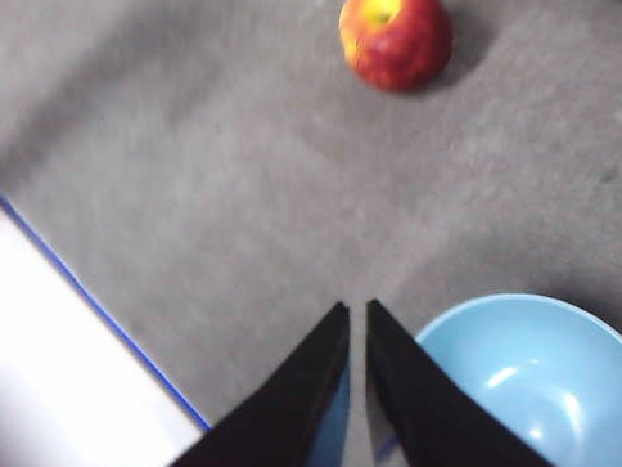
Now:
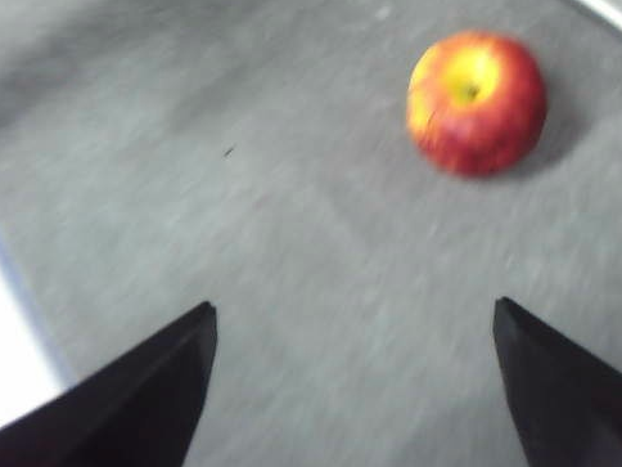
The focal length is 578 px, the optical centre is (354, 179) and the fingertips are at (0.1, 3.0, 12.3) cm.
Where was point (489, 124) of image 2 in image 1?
[400, 34]
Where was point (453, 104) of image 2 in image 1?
[371, 28]
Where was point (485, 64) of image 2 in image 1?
out of view
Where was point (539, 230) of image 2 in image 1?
[470, 118]
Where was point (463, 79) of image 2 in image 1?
[376, 11]
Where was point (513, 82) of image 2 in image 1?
[411, 0]
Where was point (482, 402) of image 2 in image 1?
[449, 252]
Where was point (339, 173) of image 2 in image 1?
[308, 120]
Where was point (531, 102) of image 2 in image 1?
[429, 11]
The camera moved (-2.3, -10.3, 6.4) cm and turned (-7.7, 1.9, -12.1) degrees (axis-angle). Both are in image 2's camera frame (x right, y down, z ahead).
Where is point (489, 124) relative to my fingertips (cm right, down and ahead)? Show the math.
Same point in image 1: (400, 34)
Lens distortion: small
With the camera's turn undone = (400, 34) rotated by (7.7, -1.9, 12.1) degrees = (421, -39)
Parallax in y = -39 − 124 = -163 px
Pixels from centre = -39 − 179 = -218 px
Depth = (focal length × move down − pixels from centre × move ahead) / parallax = (578 × (-10.3) − (-218) × 6.4) / (-163) = (-5953.4 − (-1395.2)) / (-163) = -4558.2 / (-163) = 28.0 cm
Right of the camera = (x − centre x) × depth / focal length = (489 − 354) × 28.0 / 578 = 6.5 cm
Down from the camera = (y − centre y) × depth / focal length = (124 − 179) × 28.0 / 578 = -2.7 cm
Offset = (right, down, depth) − fingertips = (6.5, -2.7, 28.0) − (0.1, 3.0, 12.3) = (6.4, -5.7, 15.7) cm
Between the fingers? no
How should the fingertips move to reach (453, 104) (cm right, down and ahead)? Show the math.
Same point in image 1: (371, 28)
Lens distortion: small
With the camera's turn undone = (371, 28) rotated by (7.7, -1.9, 12.1) degrees = (393, -52)
Parallax in y = -52 − 104 = -156 px
Pixels from centre = -52 − 179 = -231 px
Depth = (focal length × move down − pixels from centre × move ahead) / parallax = (578 × (-10.3) − (-231) × 6.4) / (-156) = (-5953.4 − (-1478.4)) / (-156) = -4475 / (-156) = 28.7 cm
Right of the camera = (x − centre x) × depth / focal length = (453 − 354) × 28.7 / 578 = 4.9 cm
Down from the camera = (y − centre y) × depth / focal length = (104 − 179) × 28.7 / 578 = -3.7 cm
Offset = (right, down, depth) − fingertips = (4.9, -3.7, 28.7) − (0.1, 3.0, 12.3) = (4.8, -6.7, 16.4) cm
Between the fingers? no
